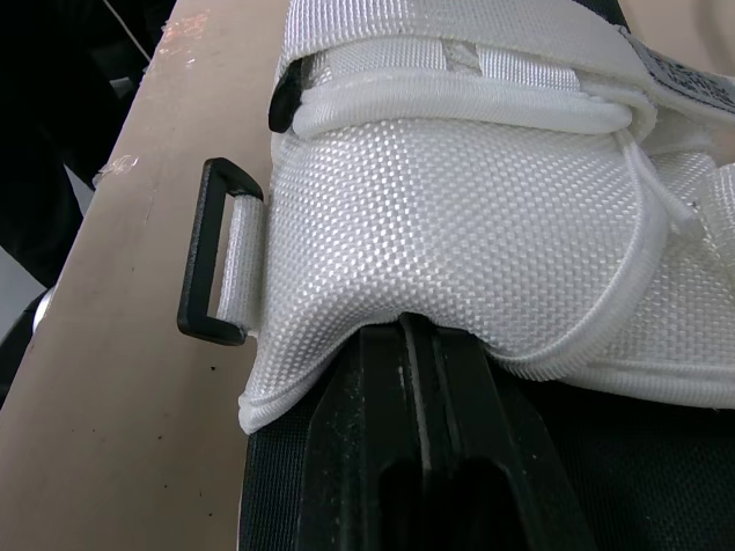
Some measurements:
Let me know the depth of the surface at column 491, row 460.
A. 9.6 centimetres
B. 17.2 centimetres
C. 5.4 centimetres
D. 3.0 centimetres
C.
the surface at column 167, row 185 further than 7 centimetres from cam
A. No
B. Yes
B.
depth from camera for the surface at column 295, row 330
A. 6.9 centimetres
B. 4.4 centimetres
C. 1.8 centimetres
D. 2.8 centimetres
A.
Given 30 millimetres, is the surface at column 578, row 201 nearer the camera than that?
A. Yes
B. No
B.
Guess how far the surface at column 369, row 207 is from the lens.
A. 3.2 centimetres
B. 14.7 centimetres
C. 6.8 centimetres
C.
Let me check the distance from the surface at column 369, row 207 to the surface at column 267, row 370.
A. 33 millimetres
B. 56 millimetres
A.
